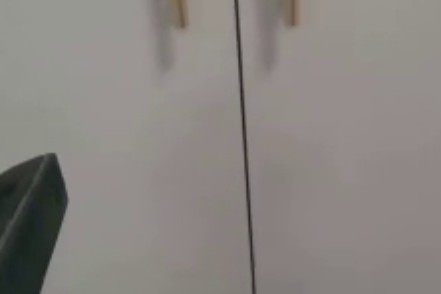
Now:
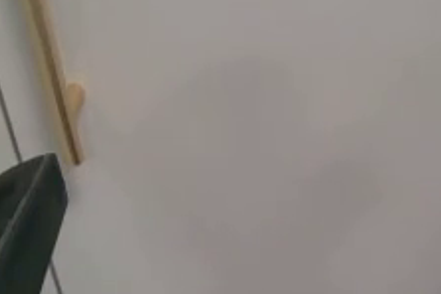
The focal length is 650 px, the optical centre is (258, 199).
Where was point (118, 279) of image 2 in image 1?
[292, 130]
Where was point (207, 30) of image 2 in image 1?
out of view
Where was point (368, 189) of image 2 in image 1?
out of view
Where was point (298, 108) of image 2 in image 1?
out of view
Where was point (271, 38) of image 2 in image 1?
out of view
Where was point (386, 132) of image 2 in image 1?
out of view
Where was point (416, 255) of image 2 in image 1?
out of view
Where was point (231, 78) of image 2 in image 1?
out of view
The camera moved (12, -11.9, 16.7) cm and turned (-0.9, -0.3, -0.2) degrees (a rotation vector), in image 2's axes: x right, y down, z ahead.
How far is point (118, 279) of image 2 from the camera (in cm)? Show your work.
Match in image 1: (292, 130)
Lens distortion: small
With the camera's turn undone = (292, 130) rotated by (0.9, 0.3, 0.2) degrees = (296, 120)
Disparity in x = 296 - 118 = 178 px
Pixels from centre = 296 - 258 = 38 px
Depth = (focal length * move right - pixels from centre * move ahead) / disparity = (650 * 12 - 38 * 16.7) / 178 = (7800 - 634.6) / 178 = 7165.4 / 178 = 40.3 cm
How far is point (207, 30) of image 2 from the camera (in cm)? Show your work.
Match in image 1: out of view, so can't triangulate
Depth: about 29.9 cm
